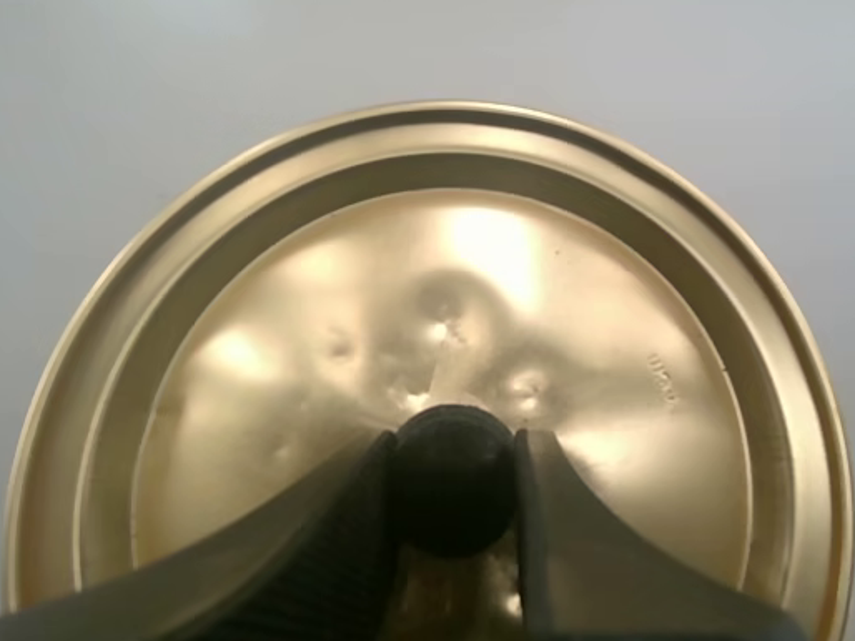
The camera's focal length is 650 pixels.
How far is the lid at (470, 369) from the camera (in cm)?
13.9
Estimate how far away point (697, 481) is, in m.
0.14
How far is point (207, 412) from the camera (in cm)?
14.1
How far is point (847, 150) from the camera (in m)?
0.44
